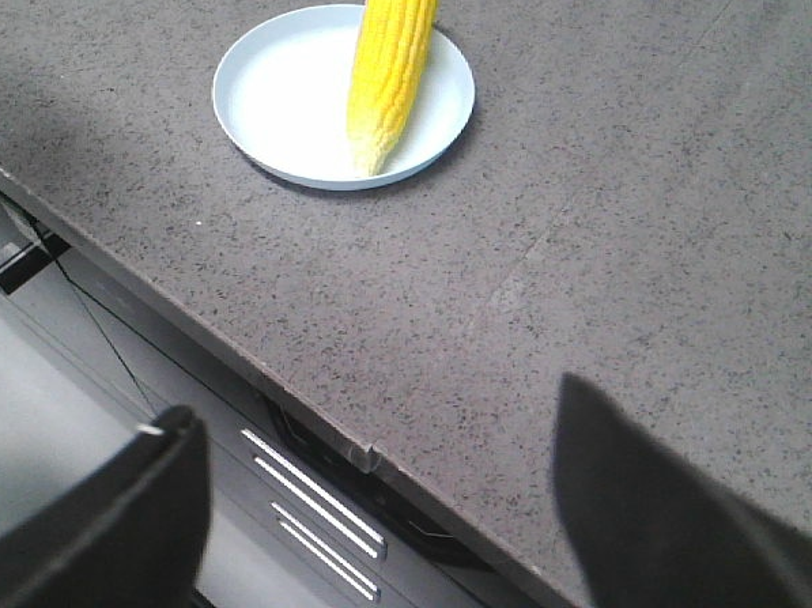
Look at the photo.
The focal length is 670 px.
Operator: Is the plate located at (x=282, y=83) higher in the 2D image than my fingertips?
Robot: Yes.
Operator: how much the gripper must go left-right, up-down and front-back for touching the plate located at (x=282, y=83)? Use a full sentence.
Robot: Getting the fingertips onto the plate requires moving 7.3 centimeters to the left, 2.3 centimeters up and 41.3 centimeters forward.
